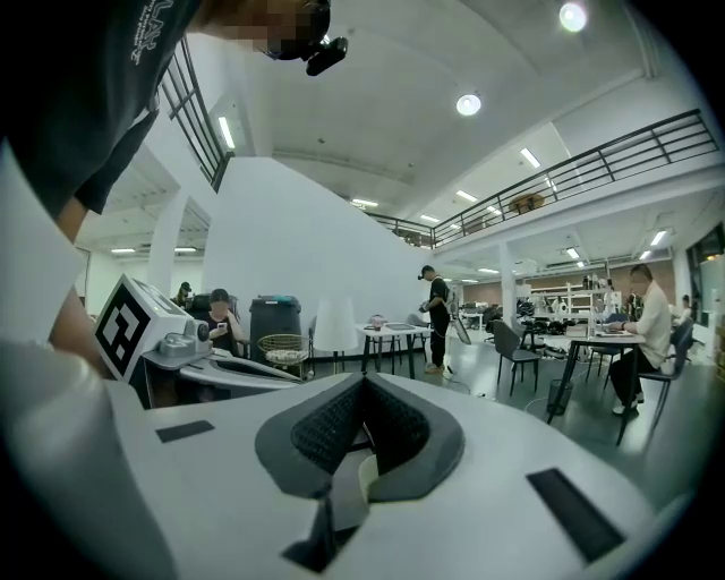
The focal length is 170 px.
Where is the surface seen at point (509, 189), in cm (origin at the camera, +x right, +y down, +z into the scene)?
(336.1, -232.2, 294.0)

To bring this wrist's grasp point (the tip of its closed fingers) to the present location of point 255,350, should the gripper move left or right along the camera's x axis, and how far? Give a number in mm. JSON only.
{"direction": "left", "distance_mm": 1180}

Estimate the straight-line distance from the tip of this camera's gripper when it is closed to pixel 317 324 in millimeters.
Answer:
476

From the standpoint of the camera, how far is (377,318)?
158.5 cm

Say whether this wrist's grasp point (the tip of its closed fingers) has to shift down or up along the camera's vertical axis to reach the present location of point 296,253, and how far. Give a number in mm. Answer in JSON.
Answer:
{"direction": "up", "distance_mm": 614}

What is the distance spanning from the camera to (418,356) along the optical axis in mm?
2953

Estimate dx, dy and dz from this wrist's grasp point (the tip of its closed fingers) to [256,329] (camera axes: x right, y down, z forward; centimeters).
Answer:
(-116.8, 37.8, 156.1)

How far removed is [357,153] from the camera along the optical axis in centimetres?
472.9

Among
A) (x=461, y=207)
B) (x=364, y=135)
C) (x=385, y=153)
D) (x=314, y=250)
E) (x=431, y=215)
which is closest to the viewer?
(x=314, y=250)

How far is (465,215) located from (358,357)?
754.5 cm

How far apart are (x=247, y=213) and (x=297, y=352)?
90.17 inches

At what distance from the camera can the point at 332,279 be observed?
2692 mm

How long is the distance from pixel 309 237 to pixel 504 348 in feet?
9.920

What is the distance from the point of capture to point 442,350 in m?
2.276

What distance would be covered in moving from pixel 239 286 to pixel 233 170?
207.2cm

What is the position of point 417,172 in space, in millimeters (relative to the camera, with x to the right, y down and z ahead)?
(1923, -4247, 5385)

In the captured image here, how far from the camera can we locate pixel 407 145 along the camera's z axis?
4253mm

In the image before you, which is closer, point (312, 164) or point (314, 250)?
point (314, 250)

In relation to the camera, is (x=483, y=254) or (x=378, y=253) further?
(x=483, y=254)

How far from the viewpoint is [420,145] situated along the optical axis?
13.736 feet

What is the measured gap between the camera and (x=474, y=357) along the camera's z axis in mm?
2826

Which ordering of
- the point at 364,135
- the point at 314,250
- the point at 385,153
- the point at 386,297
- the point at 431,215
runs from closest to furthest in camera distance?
1. the point at 314,250
2. the point at 386,297
3. the point at 364,135
4. the point at 385,153
5. the point at 431,215

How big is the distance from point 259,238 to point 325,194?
1356mm

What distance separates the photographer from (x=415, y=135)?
3.851m

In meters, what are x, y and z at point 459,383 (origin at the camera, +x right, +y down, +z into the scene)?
(1.184, 1.173, 1.827)

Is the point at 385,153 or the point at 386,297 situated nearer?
the point at 386,297

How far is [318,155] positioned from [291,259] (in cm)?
465.7
